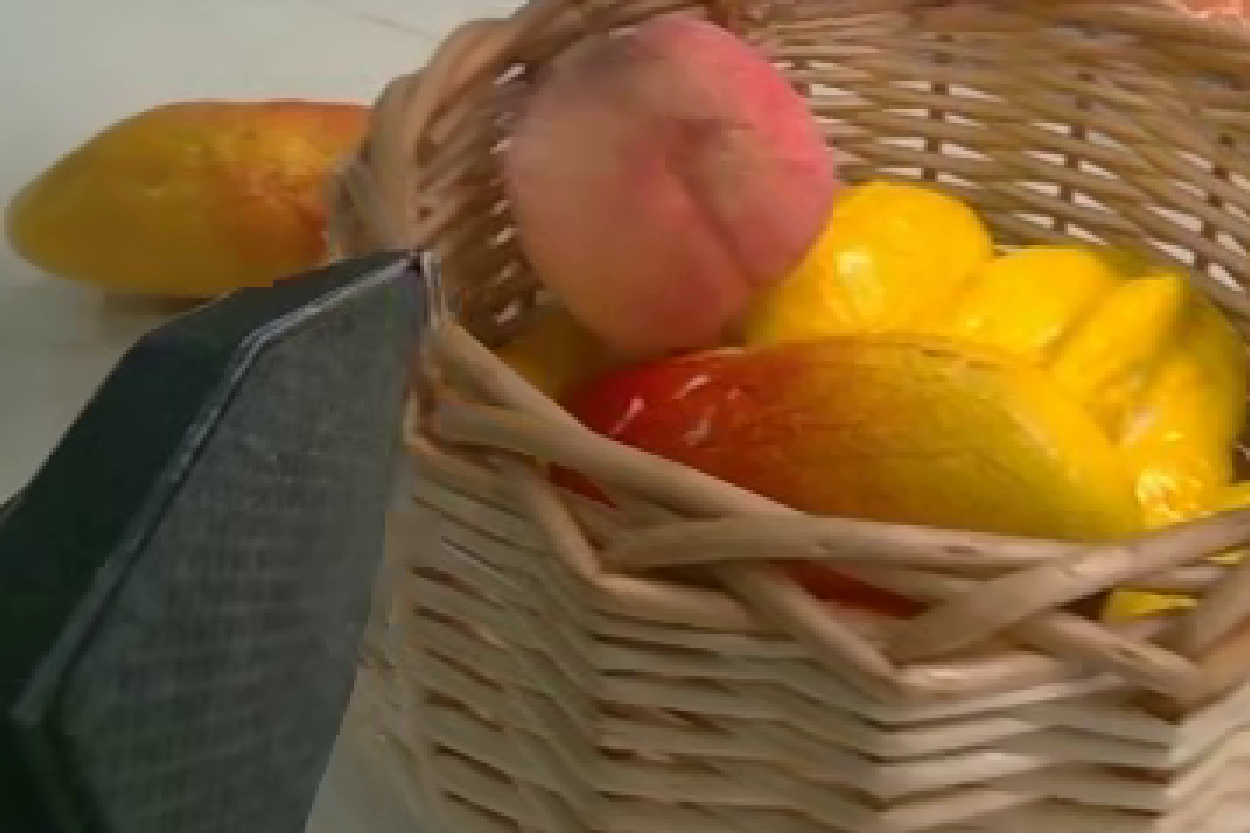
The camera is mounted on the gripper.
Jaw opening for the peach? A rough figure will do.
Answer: That'd be about 6 centimetres.
